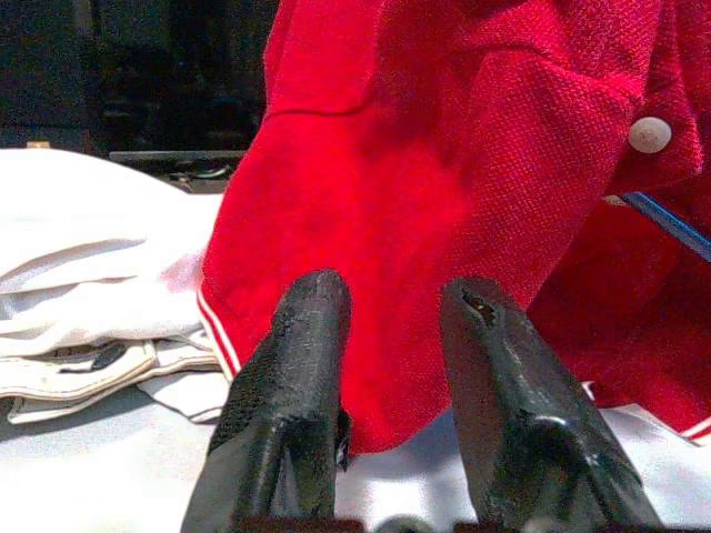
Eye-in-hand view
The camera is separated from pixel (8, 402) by 191 mm.
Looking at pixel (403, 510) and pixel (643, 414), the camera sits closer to pixel (403, 510).
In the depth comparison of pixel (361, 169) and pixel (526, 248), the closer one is pixel (526, 248).
